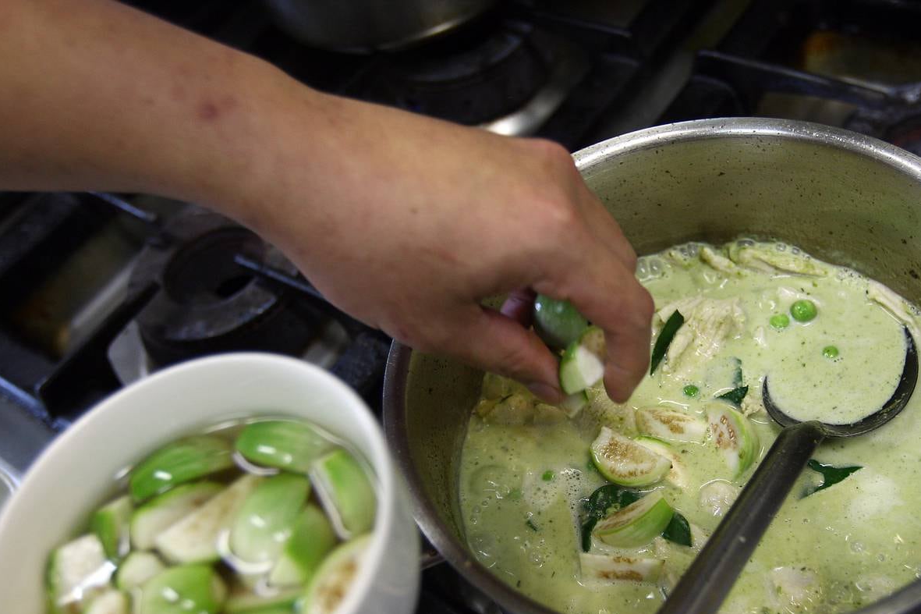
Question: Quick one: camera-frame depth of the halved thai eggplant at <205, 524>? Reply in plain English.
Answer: It's 0.367 m away.

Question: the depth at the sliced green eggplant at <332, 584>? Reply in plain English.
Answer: 0.340 m, roughly.

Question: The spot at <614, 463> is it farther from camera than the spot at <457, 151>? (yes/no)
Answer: Yes.

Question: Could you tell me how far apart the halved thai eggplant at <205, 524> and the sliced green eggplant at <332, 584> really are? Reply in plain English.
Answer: Around 0.052 m.

